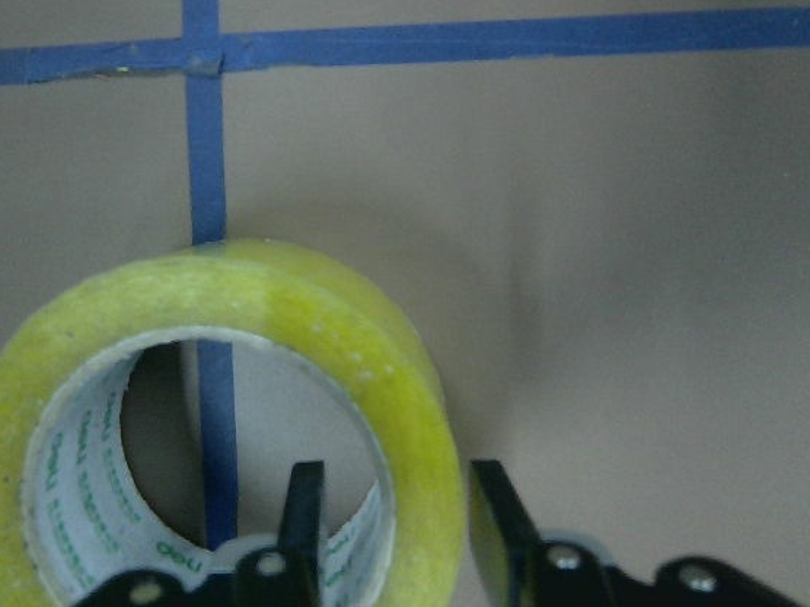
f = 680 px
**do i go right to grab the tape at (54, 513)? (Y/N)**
N

